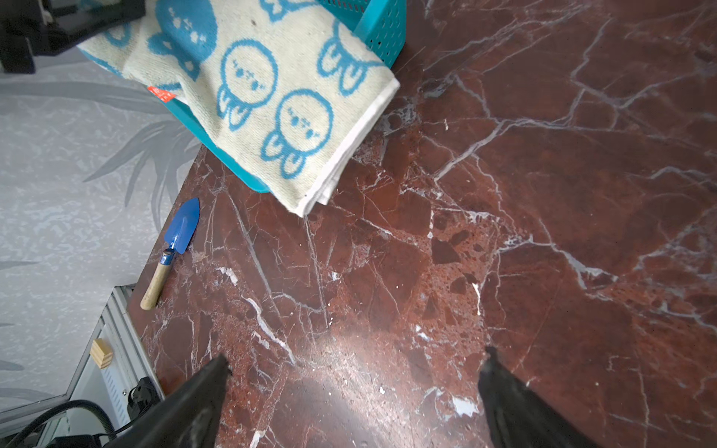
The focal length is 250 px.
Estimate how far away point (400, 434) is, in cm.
25.0
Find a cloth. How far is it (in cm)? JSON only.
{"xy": [287, 90], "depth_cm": 21.0}
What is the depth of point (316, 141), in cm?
21.2
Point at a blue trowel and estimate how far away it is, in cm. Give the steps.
Pixel: (180, 230)
Edges: (142, 308), (196, 198)
Size in the image = √((196 − 142)² + (308 − 198)²) = 123 px
Real size ≈ 20.9 cm
Distance from the camera = focal length × real size ÷ size in the image = 250 × 20.9 ÷ 123 = 42.5 cm
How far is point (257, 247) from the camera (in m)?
0.375
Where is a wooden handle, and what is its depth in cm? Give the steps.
Pixel: (148, 304)
Edges: (145, 309), (164, 264)
Size in the image = √((164 − 145)² + (309 − 264)²) = 49 px
Real size ≈ 8.5 cm
Distance from the camera = focal length × real size ÷ size in the image = 250 × 8.5 ÷ 49 = 43.4 cm
